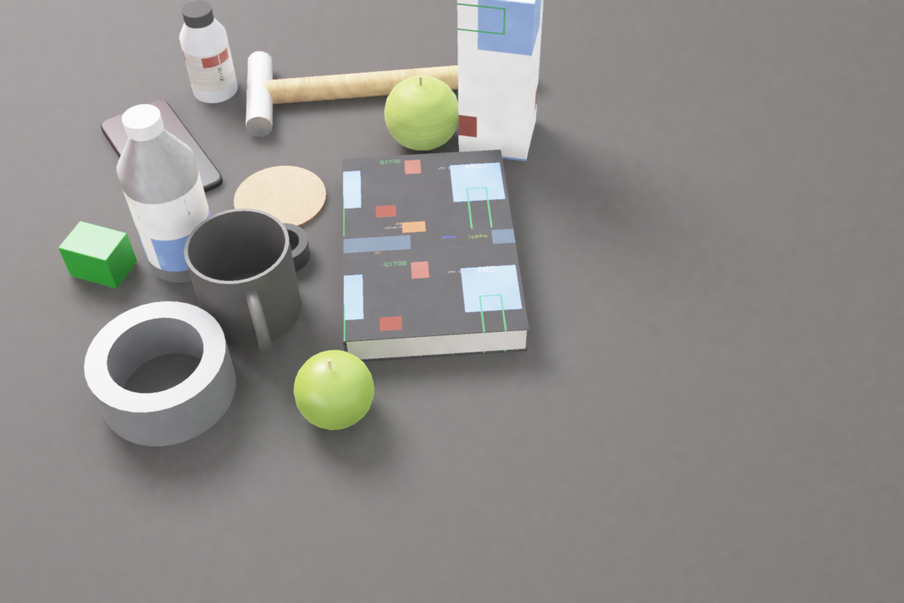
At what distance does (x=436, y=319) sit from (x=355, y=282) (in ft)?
0.269

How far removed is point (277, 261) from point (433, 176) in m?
0.206

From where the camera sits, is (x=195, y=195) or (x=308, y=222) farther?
(x=308, y=222)

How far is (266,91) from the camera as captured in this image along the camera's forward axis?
3.470 ft

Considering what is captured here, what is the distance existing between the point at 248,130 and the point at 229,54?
0.297 ft

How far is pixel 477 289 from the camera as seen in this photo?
2.847 ft

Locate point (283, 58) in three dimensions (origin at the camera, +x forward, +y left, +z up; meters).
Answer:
(1.133, 0.188, 0.272)

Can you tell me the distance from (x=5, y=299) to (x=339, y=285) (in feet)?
0.979

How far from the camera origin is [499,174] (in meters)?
0.961

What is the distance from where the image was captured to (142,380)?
0.846 m

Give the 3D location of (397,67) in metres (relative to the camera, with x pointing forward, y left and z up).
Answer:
(1.119, 0.060, 0.258)

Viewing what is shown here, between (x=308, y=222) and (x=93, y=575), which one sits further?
(x=308, y=222)

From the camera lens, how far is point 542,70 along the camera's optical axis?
1.112 meters

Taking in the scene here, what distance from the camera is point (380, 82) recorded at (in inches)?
42.03

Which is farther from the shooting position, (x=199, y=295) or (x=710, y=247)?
(x=710, y=247)

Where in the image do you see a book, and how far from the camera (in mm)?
[429, 258], 892 mm

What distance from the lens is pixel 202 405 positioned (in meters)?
0.792

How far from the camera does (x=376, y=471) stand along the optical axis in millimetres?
787

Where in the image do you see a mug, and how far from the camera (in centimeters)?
(240, 258), 90.1 centimeters
